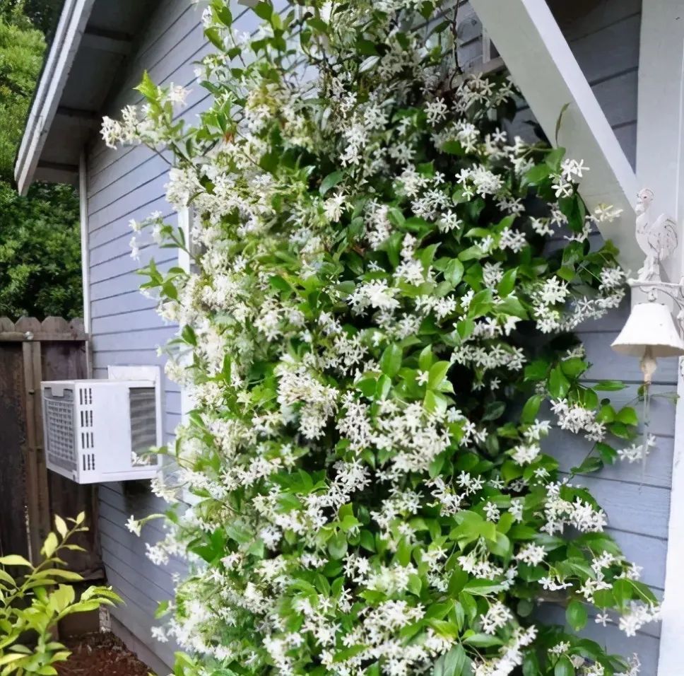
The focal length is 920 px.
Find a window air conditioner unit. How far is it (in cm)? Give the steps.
Location: (102, 428)
Edge pixels: (44, 438), (160, 419)
Apparent size = √((160 - 44)² + (438 - 419)²) = 118 px
Physical size ≈ 41.9 cm
Distance from the camera = focal length · physical size / apparent size = 920 · 41.9 / 118 = 326.7 cm
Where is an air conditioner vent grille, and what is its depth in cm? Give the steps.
Location: (60, 429)
Edge pixels: (51, 389), (65, 469)
Apparent size = √((65 - 51)² + (469 - 389)²) = 81 px
Physical size ≈ 30.5 cm
Distance from the camera = focal length · physical size / apparent size = 920 · 30.5 / 81 = 346.4 cm
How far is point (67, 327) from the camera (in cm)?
411.0
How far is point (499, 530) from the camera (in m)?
1.805
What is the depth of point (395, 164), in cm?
199.3
